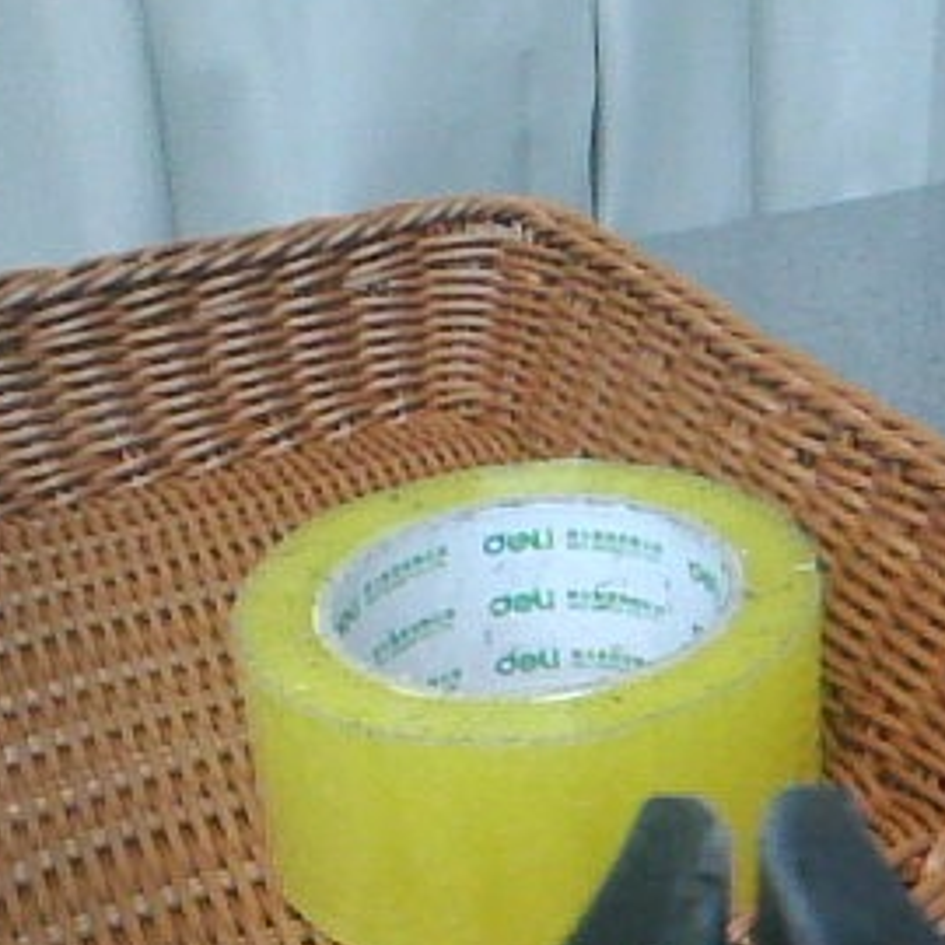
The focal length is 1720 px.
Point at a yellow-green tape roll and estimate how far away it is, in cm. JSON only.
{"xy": [495, 656], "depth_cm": 36.4}
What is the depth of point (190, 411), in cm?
48.3
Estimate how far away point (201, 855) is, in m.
0.336
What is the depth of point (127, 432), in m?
0.476
